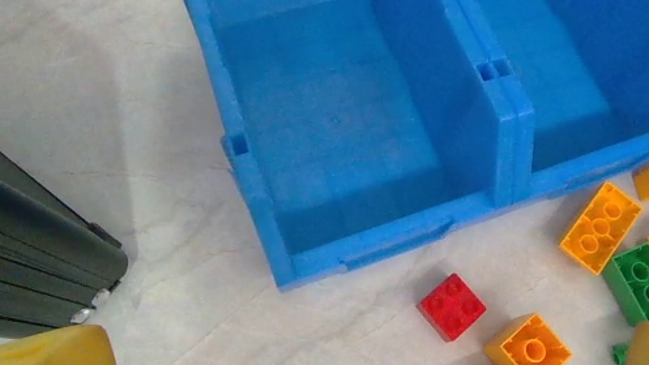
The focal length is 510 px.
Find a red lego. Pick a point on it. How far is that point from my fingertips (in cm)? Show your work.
Where the fingertips would meet: at (369, 351), depth ≈ 9.3 cm
Red lego: at (452, 306), depth ≈ 33.1 cm
Ahead = object depth − fingertip depth = 33.1 − 9.3 = 23.8 cm
Right of the fingertips ≈ 5.6 cm
Down from the fingertips ≈ 6.1 cm
Total distance = √(ahead² + right² + down²) = √(23.8² + 5.6² + 6.1²) = 25.2 cm
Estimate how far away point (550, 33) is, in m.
0.44
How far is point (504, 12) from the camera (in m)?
0.44
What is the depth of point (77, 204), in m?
0.36
